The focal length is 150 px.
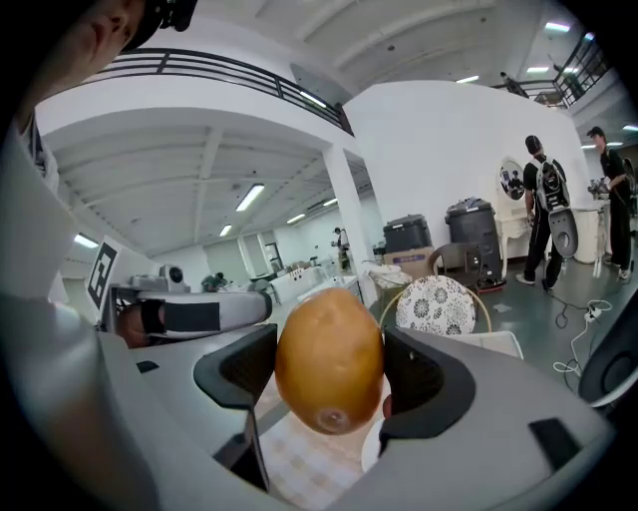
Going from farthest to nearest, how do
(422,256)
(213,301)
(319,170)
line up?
(319,170) > (422,256) > (213,301)

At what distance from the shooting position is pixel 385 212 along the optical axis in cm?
243.9

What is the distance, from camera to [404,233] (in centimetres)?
172.2

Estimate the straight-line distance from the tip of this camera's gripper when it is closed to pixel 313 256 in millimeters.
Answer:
5731

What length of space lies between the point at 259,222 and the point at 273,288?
231.0cm

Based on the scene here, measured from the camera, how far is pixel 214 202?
104.05 inches

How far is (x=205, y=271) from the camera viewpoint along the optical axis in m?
4.522

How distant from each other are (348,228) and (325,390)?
201.2 centimetres

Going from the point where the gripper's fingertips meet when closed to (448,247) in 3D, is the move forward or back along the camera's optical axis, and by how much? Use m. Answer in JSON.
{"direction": "forward", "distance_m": 1.210}

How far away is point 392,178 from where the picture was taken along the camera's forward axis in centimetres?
219.9

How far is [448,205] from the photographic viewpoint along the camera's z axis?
1756mm

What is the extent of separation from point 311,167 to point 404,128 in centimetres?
176.8

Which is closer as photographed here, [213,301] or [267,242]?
[213,301]

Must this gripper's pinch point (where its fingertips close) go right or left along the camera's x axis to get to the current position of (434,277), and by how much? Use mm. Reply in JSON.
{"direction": "right", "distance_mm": 568}

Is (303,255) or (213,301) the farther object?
(303,255)

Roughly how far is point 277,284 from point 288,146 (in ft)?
10.610

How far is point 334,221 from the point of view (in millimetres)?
5227

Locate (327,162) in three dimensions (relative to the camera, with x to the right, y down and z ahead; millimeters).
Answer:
(42, -1297, 1920)

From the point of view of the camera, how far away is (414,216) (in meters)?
1.799

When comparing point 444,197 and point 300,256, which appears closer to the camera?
point 444,197

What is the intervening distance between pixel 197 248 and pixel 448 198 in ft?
22.382

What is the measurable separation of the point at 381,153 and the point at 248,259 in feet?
17.040

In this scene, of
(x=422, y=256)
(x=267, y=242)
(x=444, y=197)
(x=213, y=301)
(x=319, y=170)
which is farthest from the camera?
(x=267, y=242)

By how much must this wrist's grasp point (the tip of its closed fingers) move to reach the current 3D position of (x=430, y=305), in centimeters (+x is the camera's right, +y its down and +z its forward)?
(55.4, 21.2, 55.9)

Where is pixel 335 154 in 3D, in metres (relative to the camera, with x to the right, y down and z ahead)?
(0.149, -1.364, 1.823)

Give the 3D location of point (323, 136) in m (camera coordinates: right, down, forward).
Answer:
(-0.013, -1.525, 1.649)

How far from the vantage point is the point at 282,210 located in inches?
185.35
